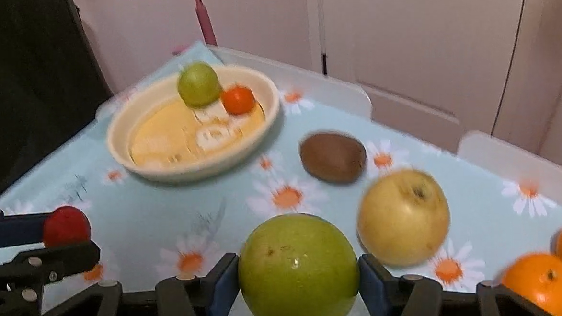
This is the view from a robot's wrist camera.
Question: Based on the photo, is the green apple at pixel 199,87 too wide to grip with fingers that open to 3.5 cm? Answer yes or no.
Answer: yes

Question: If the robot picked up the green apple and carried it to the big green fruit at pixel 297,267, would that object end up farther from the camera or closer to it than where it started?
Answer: closer

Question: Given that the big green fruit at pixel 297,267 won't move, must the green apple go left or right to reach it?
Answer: right

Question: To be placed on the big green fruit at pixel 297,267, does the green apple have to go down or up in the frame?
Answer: down

